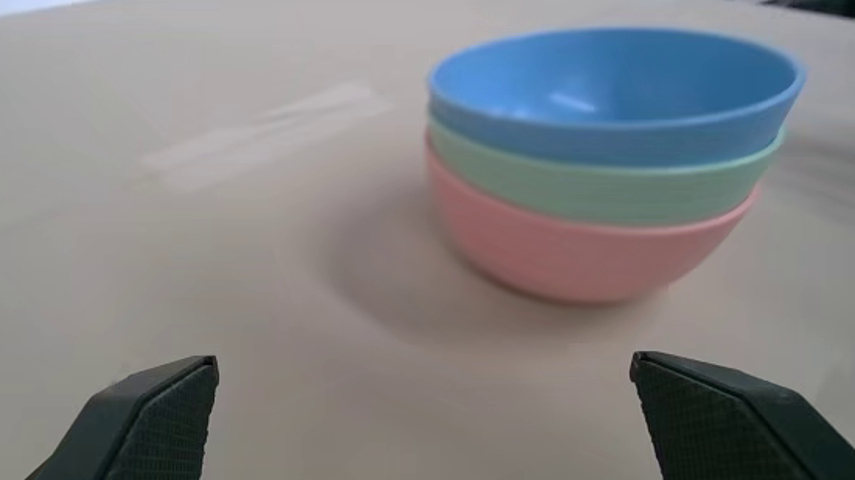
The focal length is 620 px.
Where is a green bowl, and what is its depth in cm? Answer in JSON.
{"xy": [572, 193], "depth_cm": 20.5}
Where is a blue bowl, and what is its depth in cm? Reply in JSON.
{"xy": [596, 97], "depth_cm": 29.4}
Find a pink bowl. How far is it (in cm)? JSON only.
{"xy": [558, 260], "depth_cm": 22.6}
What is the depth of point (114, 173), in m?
0.360
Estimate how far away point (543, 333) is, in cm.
24.5
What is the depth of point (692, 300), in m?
0.260
